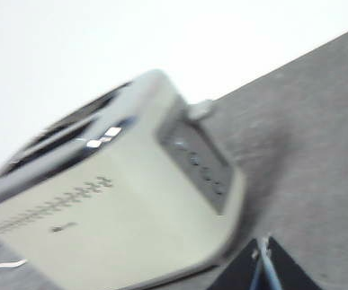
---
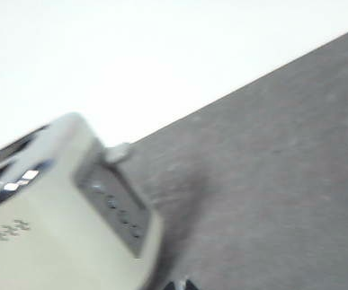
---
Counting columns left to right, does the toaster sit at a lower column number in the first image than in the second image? No
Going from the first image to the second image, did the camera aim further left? No
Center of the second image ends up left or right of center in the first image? Right
